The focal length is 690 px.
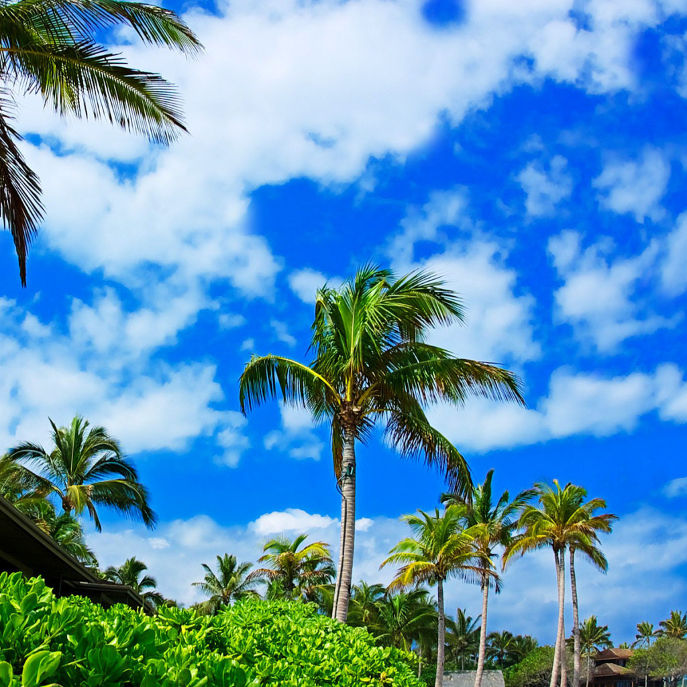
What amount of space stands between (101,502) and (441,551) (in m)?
15.0

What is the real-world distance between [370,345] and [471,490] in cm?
364

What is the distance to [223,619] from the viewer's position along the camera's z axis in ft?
17.2

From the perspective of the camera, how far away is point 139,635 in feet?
8.02

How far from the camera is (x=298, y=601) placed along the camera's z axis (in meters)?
8.40

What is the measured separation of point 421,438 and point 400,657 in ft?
22.6

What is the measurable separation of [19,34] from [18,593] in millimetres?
8770

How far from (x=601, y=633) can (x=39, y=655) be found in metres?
83.7

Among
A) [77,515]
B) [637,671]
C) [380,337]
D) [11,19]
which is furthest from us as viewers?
[637,671]

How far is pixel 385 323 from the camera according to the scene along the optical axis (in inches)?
506

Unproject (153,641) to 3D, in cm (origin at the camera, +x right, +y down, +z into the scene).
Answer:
(-68, 108, 248)

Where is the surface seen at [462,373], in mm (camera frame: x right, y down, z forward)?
(2254, 565, 12992)

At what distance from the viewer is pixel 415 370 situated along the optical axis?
41.9ft

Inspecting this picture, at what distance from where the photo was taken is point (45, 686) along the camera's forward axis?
1.69 metres

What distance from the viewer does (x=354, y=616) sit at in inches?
1679

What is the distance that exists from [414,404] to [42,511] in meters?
14.3

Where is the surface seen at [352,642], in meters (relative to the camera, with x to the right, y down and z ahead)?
(0.09, 2.81, 6.46)

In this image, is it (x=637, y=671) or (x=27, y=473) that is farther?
(x=637, y=671)

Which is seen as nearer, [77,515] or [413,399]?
[413,399]

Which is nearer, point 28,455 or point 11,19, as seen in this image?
point 11,19

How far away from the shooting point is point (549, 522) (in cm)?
3478

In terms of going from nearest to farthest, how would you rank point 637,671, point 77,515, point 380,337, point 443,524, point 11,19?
point 11,19 → point 380,337 → point 77,515 → point 443,524 → point 637,671

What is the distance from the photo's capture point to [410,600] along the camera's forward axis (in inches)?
1693
